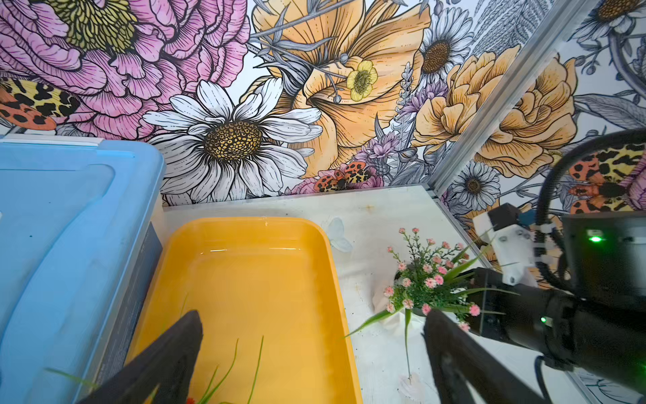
Is the left half of the image free of the potted gypsophila? Answer: yes
Say the potted gypsophila is blown leftward. Does it drift toward the middle or the edge of the image? Answer: the middle
